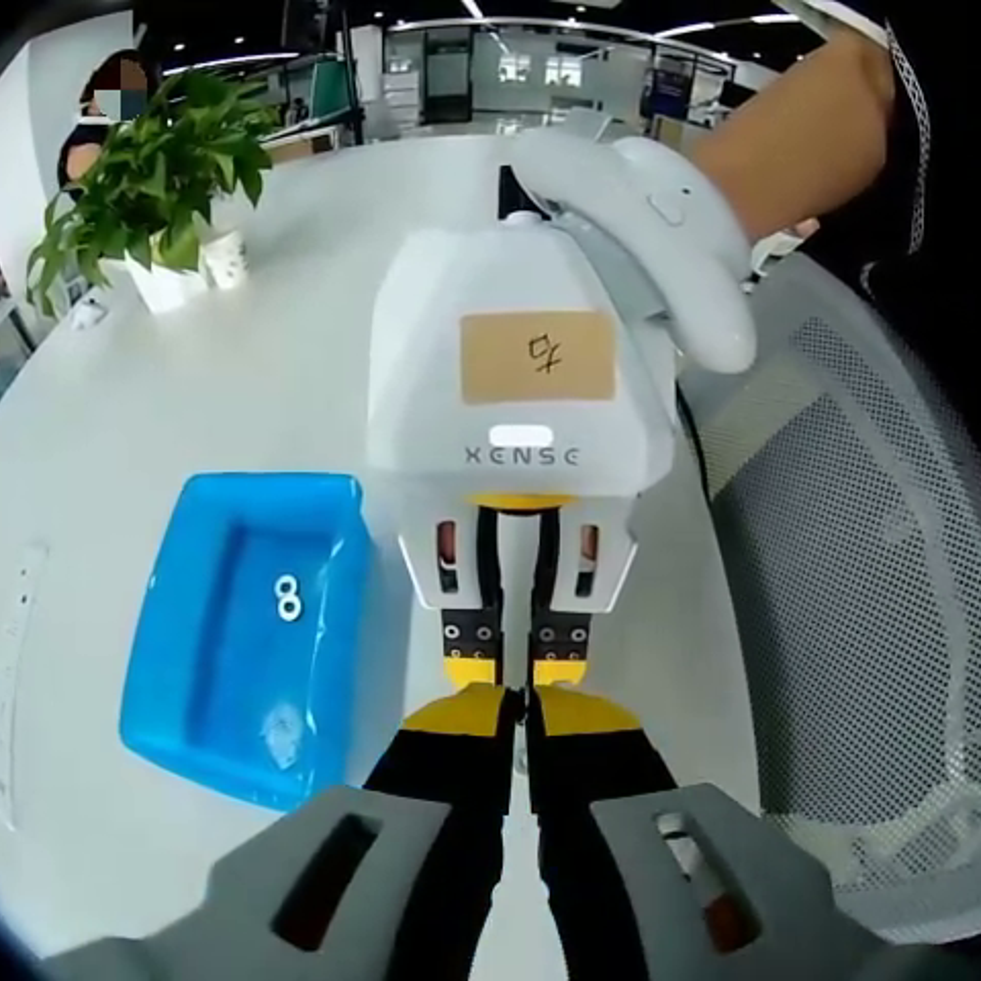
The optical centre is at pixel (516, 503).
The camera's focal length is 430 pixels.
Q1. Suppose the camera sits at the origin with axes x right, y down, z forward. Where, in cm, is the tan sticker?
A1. (0.4, -2.2, 6.9)

